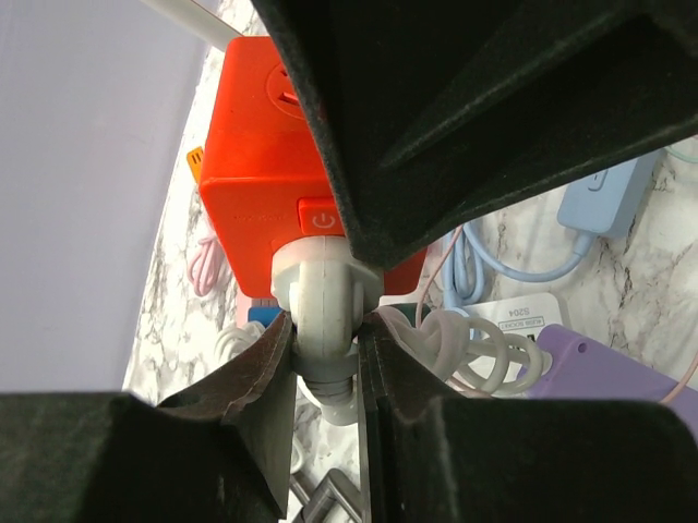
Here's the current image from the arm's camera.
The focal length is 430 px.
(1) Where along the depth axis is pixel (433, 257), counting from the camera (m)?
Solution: 0.410 m
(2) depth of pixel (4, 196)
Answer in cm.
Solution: 53.6 cm
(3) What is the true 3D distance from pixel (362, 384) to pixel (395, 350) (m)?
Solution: 0.021 m
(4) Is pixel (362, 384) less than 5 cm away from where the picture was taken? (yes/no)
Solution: No
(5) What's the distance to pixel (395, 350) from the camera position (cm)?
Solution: 10.3 cm
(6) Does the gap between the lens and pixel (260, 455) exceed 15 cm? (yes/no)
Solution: No
